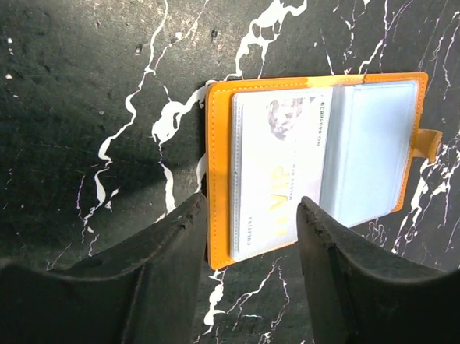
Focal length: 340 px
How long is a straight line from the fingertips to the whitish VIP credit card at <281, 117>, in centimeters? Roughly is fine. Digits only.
5
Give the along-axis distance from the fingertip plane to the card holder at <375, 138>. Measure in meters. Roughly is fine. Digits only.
0.06
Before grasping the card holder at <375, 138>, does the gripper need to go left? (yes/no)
no
